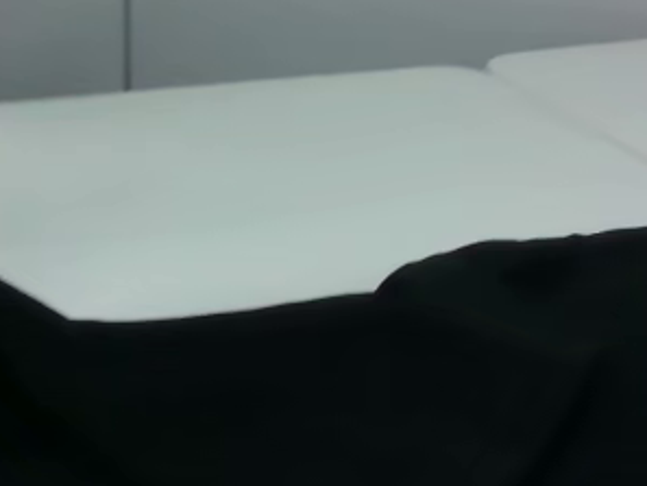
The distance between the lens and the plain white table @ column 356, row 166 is 0.693m.
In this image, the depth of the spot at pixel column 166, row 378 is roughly 0.472m.
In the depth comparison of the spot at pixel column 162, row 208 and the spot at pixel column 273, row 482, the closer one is the spot at pixel column 273, row 482.
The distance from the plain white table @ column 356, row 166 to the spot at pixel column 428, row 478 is 0.287m.
